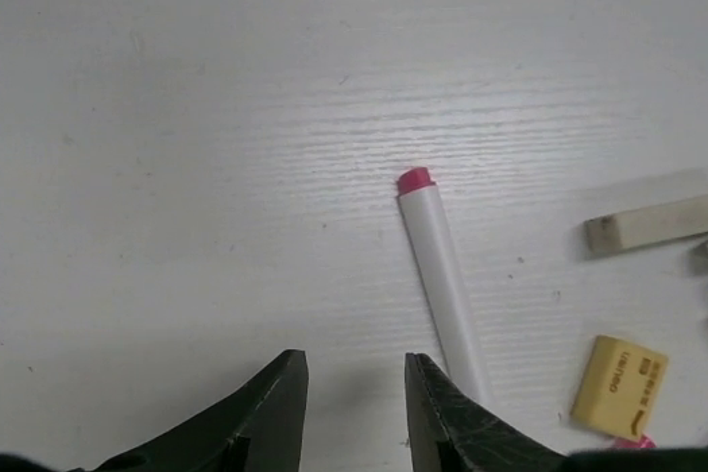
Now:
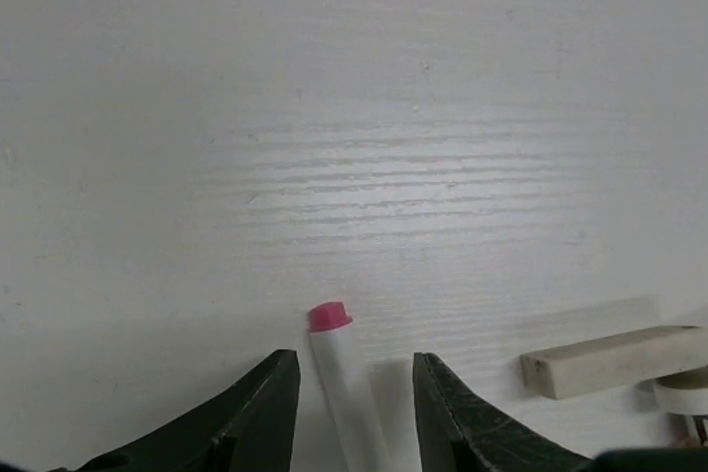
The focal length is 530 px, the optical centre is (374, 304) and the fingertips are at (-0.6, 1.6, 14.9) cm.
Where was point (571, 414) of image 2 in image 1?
[631, 276]
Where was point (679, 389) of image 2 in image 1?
out of view
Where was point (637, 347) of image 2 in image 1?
[695, 202]
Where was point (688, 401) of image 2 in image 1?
out of view
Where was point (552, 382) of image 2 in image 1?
[618, 232]
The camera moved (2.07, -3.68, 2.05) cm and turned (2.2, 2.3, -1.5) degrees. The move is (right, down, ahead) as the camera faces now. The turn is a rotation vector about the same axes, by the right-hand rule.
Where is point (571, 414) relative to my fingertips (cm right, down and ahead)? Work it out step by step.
Match in image 1: (631, 276)
Lens distortion: small
Corrected for the turn = (631, 276) rotated by (-2.2, -2.3, 1.5) degrees = (605, 303)
Disparity in y = 303 - 414 = -111 px
Pixels from centre = 303 - 304 = -1 px
Depth = (focal length · move down - pixels from centre · move ahead) / disparity = (530 · (-3.68) - (-1) · 2.05) / (-111) = (-1950.4 - (-2.05)) / (-111) = -1948.35 / (-111) = 17.6 cm
Right of the camera = (x - centre x) · depth / focal length = (571 - 374) · 17.6 / 530 = 6.5 cm
Down from the camera = (y - centre y) · depth / focal length = (414 - 304) · 17.6 / 530 = 3.7 cm
Offset = (right, down, depth) - fingertips = (6.5, 3.7, 17.6) - (-0.6, 1.6, 14.9) = (7.1, 2.1, 2.7) cm
Between the fingers? no
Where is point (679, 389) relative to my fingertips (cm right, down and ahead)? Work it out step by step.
Match in image 1: out of view, so can't triangulate
Estimated depth ≈ 16.0 cm
Right of the camera = (x - centre x) · depth / focal length = (679 - 374) · 16.0 / 530 = 9.2 cm
Down from the camera = (y - centre y) · depth / focal length = (389 - 304) · 16.0 / 530 = 2.6 cm
Offset = (right, down, depth) - fingertips = (9.2, 2.6, 16.0) - (-0.6, 1.6, 14.9) = (9.8, 1.0, 1.1) cm
Between the fingers? no
